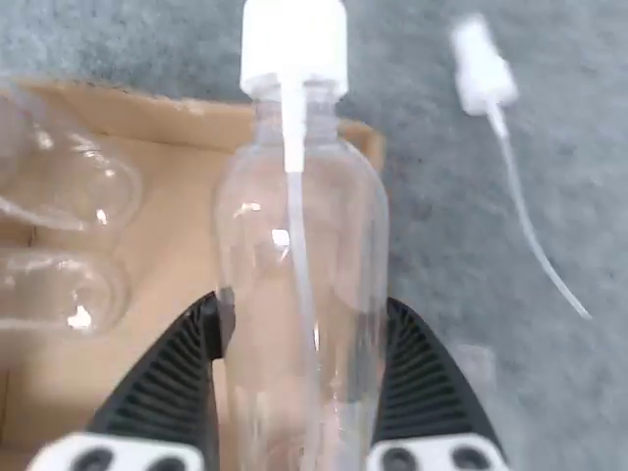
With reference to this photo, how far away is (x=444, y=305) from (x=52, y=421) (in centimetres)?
19.1

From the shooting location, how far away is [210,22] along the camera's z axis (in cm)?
22.2

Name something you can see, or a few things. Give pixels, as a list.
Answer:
- clear plastic bottle [294,245]

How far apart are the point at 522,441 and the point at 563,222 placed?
0.10 metres

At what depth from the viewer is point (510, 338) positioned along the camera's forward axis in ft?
0.68

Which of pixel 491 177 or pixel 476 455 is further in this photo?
pixel 491 177

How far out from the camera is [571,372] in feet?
0.68

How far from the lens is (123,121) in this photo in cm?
19.5

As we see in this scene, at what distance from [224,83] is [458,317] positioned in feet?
0.53

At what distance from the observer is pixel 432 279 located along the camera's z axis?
20.9 cm

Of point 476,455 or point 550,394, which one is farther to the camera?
point 550,394

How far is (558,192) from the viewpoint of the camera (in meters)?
0.21

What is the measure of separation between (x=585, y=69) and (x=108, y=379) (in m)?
0.27

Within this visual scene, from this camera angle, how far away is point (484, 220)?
0.21 meters

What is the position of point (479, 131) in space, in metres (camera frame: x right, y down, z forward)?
(0.075, -0.050, 0.213)

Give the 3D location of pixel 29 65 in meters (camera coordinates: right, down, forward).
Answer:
(-0.149, -0.087, 0.225)

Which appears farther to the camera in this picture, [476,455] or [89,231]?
[89,231]

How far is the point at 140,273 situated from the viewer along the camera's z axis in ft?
0.69
